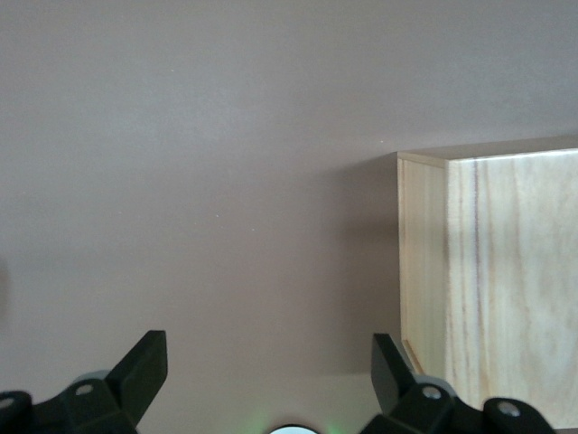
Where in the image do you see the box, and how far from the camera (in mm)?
491,281, 386 mm
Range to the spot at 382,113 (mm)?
555 mm.
